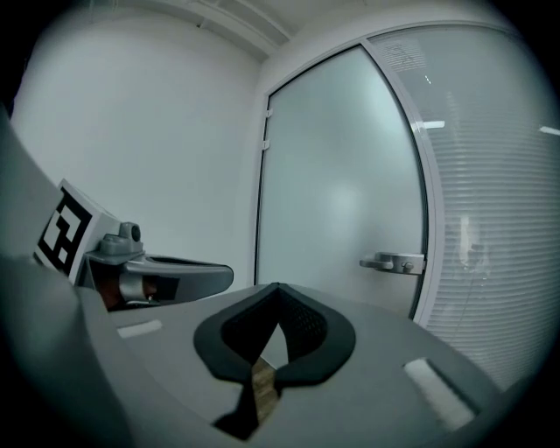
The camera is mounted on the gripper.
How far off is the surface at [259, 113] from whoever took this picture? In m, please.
0.968 m.
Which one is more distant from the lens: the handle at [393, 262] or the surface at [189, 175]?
The surface at [189, 175].
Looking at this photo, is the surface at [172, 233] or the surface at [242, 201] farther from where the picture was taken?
The surface at [242, 201].
